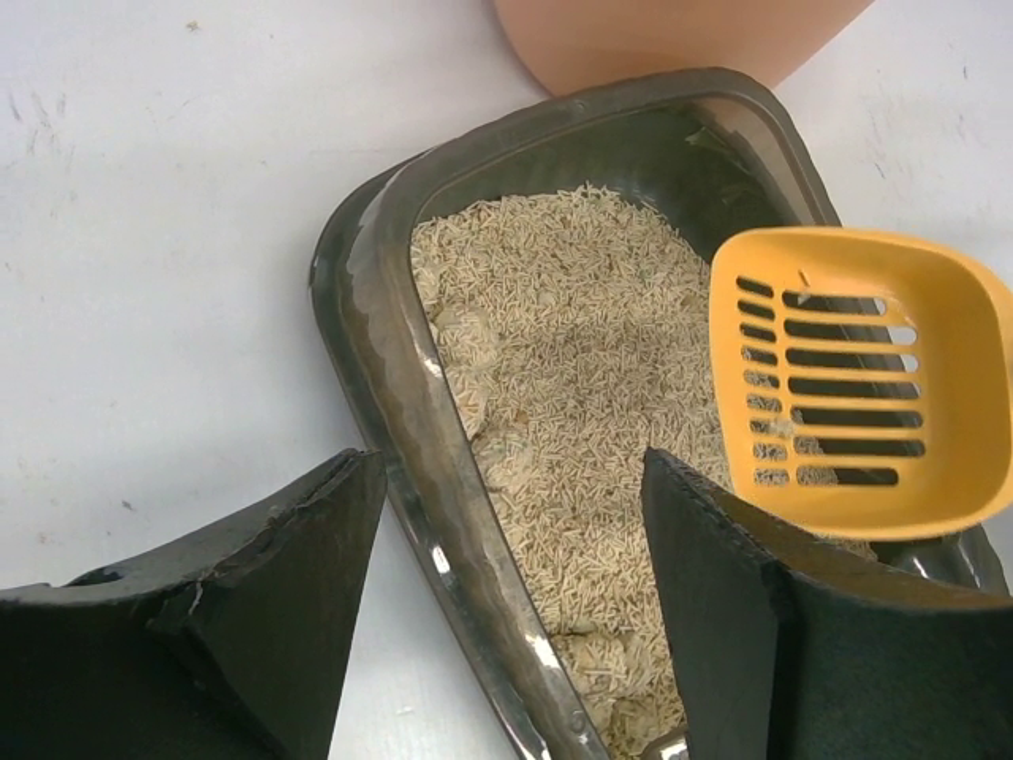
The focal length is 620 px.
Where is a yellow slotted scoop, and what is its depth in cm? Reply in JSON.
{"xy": [863, 344], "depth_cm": 23.1}
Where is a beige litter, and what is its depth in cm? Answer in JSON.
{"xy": [564, 300], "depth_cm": 34.9}
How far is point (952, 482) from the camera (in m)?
0.217
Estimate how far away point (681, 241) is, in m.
0.387
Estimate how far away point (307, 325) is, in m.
0.321
